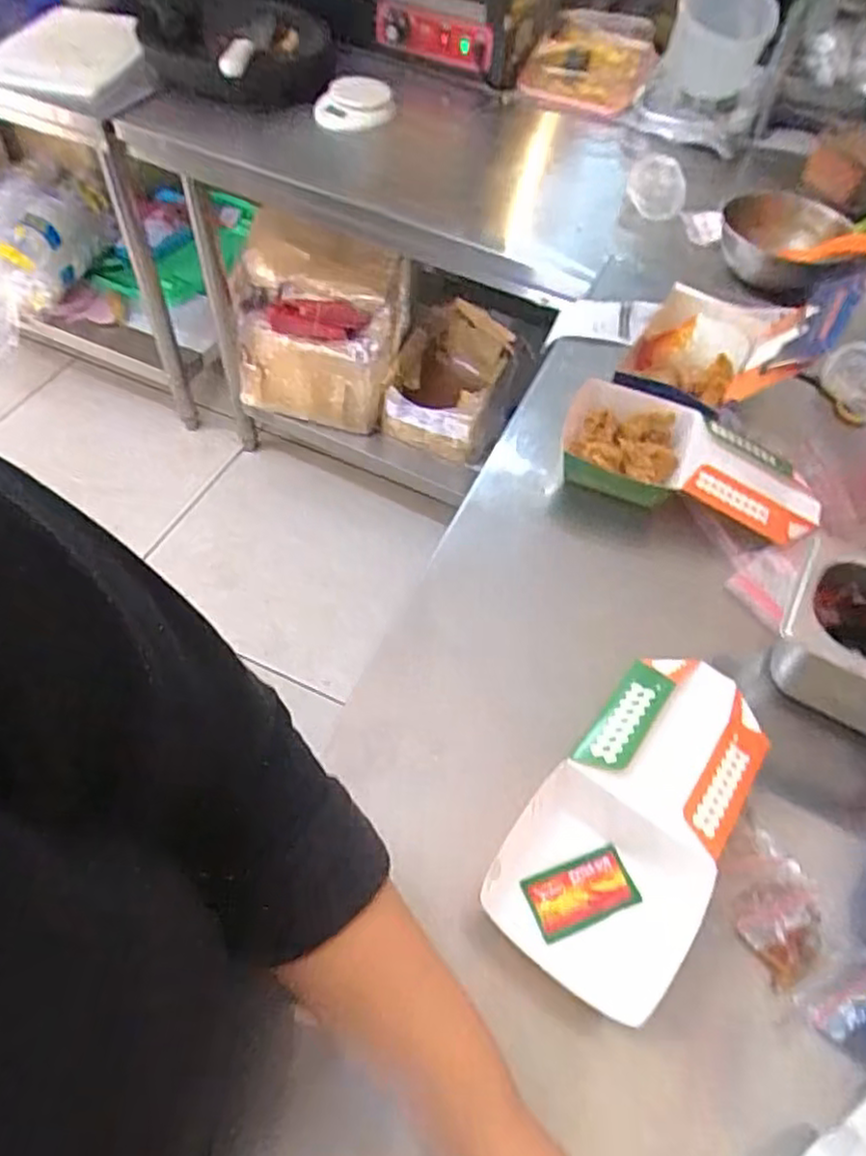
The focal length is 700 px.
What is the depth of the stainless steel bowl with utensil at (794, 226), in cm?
99.0
